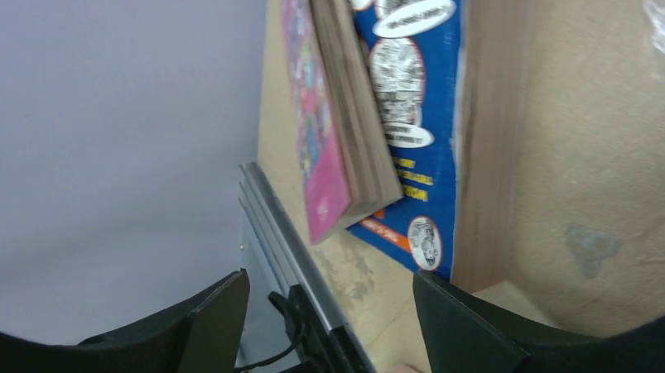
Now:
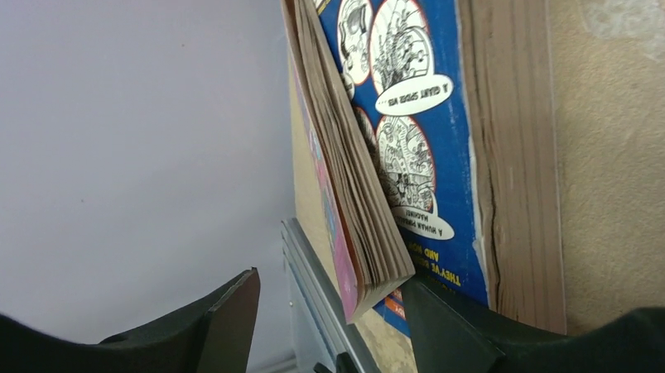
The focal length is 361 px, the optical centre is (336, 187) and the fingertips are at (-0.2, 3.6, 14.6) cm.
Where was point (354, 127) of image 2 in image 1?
[355, 51]
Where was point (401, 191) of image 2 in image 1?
[386, 108]
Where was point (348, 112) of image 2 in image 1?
[351, 35]
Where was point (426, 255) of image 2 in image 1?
[400, 165]
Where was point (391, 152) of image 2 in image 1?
[383, 73]
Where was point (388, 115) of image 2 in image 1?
[386, 37]
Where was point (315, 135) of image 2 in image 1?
[312, 60]
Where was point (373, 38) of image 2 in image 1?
out of view
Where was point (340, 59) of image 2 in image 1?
out of view
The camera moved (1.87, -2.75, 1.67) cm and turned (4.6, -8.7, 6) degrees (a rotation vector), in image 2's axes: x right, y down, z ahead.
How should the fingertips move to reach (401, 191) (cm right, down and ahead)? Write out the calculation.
In image 1: (386, 108)
Lens distortion: small
Corrected for the turn = (386, 108) rotated by (-4.6, 8.7, -6) degrees = (435, 128)
Shift in y = 128 - 191 = -63 px
Pixels from centre = 128 - 187 = -59 px
Depth = (focal length * move down - pixels from centre * move ahead) / shift = (361 * (-2.75) - (-59) * 1.67) / (-63) = (-992.75 - (-98.53)) / (-63) = -894.22 / (-63) = 14.2 cm
Right of the camera = (x - centre x) * depth / focal length = (401 - 336) * 14.2 / 361 = 2.6 cm
Down from the camera = (y - centre y) * depth / focal length = (191 - 187) * 14.2 / 361 = 0.2 cm
Offset = (right, down, depth) - fingertips = (2.6, 0.2, 14.2) - (-0.2, 3.6, 14.6) = (2.8, -3.4, -0.4) cm
Is that point where the fingertips would close? no
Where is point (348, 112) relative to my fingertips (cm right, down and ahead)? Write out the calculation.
In image 1: (351, 35)
Lens distortion: small
Corrected for the turn = (351, 35) rotated by (-4.6, 8.7, -6) degrees = (391, 63)
Shift in y = 63 - 112 = -49 px
Pixels from centre = 63 - 187 = -124 px
Depth = (focal length * move down - pixels from centre * move ahead) / shift = (361 * (-2.75) - (-124) * 1.67) / (-49) = (-992.75 - (-207.08)) / (-49) = -785.67 / (-49) = 16.0 cm
Right of the camera = (x - centre x) * depth / focal length = (348 - 336) * 16.0 / 361 = 0.5 cm
Down from the camera = (y - centre y) * depth / focal length = (112 - 187) * 16.0 / 361 = -3.3 cm
Offset = (right, down, depth) - fingertips = (0.5, -3.3, 16.0) - (-0.2, 3.6, 14.6) = (0.7, -6.9, 1.4) cm
Is that point where the fingertips would close? no
